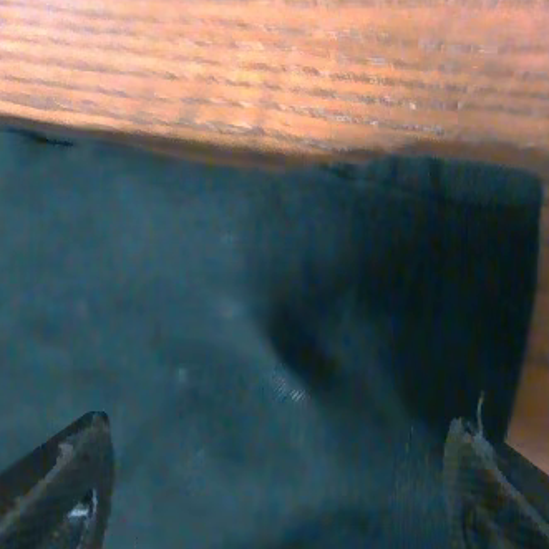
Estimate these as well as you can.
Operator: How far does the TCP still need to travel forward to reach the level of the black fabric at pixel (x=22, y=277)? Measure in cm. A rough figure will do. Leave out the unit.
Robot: 8
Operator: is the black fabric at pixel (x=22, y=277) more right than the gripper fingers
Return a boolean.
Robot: false
